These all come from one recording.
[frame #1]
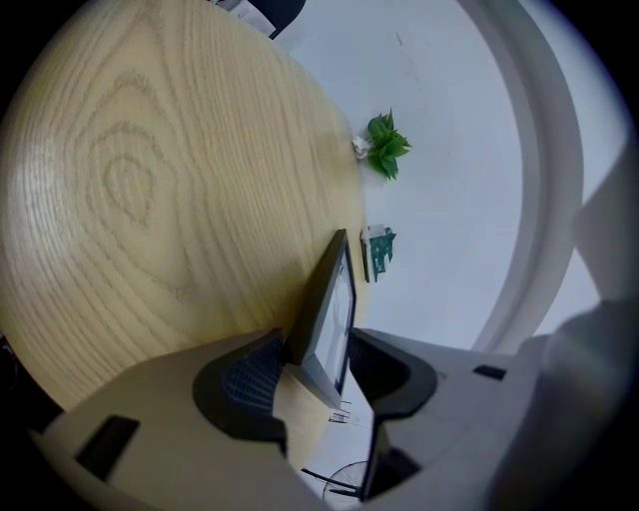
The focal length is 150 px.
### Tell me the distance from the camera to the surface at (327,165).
Relative to the camera, the surface at (327,165) sits at a depth of 21.6 cm.

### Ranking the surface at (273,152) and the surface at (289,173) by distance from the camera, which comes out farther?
Between the surface at (289,173) and the surface at (273,152), the one that lies farther from the camera is the surface at (289,173).

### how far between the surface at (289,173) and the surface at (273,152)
The surface at (289,173) and the surface at (273,152) sit about 2.5 cm from each other.

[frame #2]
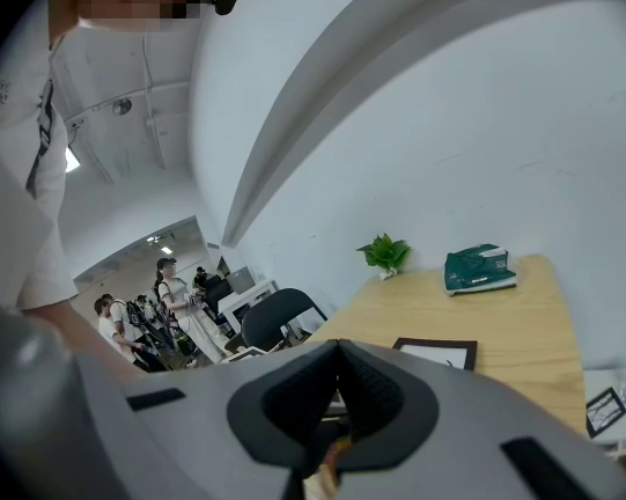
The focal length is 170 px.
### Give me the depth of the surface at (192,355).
From where the picture was taken, the surface at (192,355) is about 314.4 cm away.

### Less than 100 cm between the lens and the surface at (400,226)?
Yes

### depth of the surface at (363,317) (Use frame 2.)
The z-distance from the camera to the surface at (363,317) is 47.5 cm.

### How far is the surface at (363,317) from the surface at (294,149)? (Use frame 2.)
The estimated distance from the surface at (294,149) to the surface at (363,317) is 80.2 cm.

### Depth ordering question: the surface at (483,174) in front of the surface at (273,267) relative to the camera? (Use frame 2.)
Yes

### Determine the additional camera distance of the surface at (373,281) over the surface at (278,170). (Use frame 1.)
The depth of the surface at (373,281) minus the depth of the surface at (278,170) comes out to 34.2 cm.

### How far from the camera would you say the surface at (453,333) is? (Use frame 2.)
The distance from the camera to the surface at (453,333) is 24.8 cm.

